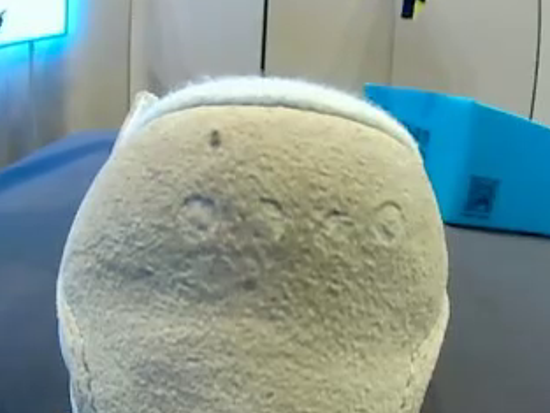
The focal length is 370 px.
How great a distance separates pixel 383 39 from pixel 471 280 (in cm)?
172.9

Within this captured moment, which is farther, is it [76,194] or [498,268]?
[76,194]

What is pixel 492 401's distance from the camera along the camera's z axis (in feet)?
0.48

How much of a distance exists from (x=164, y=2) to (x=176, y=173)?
2.00m

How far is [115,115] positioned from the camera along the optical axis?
1.92m

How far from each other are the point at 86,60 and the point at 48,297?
2.02 m

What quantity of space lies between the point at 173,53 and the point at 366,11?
97.5 cm

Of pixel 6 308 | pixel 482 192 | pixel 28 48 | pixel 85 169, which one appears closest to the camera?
pixel 6 308

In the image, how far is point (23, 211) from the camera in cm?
33.3

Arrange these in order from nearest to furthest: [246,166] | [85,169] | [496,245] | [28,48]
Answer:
1. [246,166]
2. [496,245]
3. [85,169]
4. [28,48]

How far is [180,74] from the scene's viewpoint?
1.76m

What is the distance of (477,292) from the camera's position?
251mm

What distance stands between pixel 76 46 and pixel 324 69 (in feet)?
4.40

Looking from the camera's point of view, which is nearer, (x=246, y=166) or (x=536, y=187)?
(x=246, y=166)

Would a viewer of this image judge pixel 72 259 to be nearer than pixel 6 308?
Yes

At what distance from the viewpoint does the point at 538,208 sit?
0.39 metres

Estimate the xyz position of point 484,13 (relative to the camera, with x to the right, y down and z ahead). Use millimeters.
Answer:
(1088, -1062, 1523)

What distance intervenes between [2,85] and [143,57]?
2.966 ft

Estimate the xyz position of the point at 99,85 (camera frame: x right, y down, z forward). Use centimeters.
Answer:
(-95.4, -72.2, 184.2)

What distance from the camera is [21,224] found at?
0.30 metres

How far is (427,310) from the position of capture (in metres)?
0.06

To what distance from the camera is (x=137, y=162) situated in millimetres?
57

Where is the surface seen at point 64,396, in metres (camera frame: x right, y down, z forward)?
(-0.095, 0.082, 0.130)
